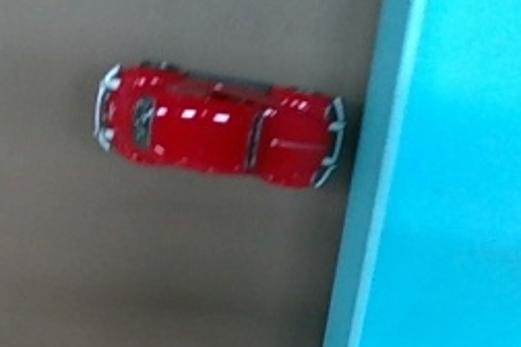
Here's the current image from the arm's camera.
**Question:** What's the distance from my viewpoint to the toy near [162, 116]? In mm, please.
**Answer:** 357 millimeters

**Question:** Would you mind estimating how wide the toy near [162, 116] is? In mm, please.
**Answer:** 43 millimeters

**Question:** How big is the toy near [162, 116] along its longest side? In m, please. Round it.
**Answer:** 0.11 meters

